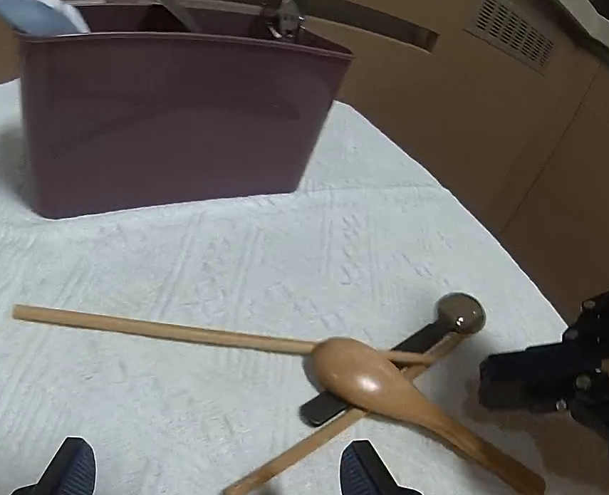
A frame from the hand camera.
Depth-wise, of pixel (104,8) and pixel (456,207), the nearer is pixel (104,8).
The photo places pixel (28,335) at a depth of 15.1 centimetres.
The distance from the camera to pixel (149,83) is 18.7 centimetres.
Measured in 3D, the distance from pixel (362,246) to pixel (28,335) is 19.9 centimetres.
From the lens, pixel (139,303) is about 18.4 centimetres away.
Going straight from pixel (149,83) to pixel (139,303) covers 10.4 centimetres.
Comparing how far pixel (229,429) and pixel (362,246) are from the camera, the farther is pixel (362,246).
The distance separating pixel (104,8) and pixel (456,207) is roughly 31.5 centimetres.
